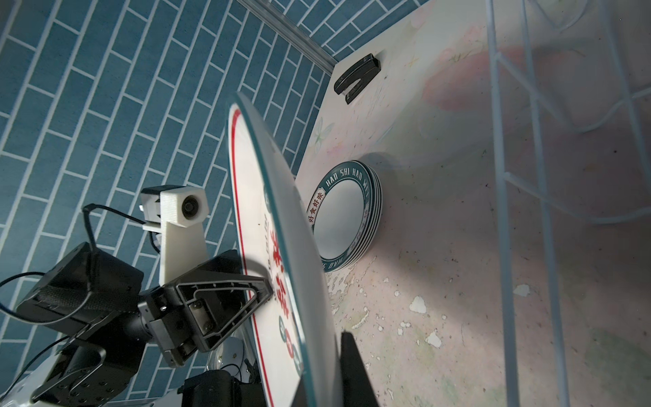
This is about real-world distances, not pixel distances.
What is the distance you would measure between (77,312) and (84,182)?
1.495 feet

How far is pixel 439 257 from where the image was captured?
261 mm

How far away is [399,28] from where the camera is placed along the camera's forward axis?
460 millimetres

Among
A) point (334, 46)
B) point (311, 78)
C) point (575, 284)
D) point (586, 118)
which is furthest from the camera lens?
point (311, 78)

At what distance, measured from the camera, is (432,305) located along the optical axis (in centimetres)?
25.0

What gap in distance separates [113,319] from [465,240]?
1.196 feet

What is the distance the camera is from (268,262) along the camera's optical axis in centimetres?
18.4

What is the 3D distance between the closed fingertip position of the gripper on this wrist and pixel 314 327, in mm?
40

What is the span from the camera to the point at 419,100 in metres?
0.355

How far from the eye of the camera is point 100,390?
0.220m

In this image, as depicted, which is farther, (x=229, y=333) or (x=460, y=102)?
(x=460, y=102)

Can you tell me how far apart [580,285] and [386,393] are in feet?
0.692

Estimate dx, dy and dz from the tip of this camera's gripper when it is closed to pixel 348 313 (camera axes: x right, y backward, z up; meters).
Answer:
(0.028, -0.252, -0.091)

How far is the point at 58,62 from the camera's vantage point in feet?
1.466

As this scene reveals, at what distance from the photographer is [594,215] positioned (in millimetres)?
174

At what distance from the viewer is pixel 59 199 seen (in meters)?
0.474

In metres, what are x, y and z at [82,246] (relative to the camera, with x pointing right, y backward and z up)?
(-0.225, -0.207, -0.027)

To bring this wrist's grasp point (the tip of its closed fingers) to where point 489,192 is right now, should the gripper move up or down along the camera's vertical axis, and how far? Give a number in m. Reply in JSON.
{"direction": "up", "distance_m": 0.070}

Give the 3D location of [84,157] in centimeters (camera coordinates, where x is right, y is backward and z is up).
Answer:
(-52.1, -48.3, 11.1)

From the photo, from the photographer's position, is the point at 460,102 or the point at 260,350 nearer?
the point at 260,350

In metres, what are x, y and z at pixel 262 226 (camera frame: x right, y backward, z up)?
(-0.053, -0.176, -0.010)

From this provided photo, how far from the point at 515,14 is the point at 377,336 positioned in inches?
15.87

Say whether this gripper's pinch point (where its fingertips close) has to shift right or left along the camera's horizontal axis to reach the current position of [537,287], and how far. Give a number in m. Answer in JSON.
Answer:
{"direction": "right", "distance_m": 0.171}

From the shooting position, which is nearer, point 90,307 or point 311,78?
point 90,307

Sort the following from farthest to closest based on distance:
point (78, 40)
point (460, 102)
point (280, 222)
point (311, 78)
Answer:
point (311, 78), point (78, 40), point (460, 102), point (280, 222)

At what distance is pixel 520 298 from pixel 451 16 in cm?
38.8

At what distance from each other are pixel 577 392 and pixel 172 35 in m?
0.822
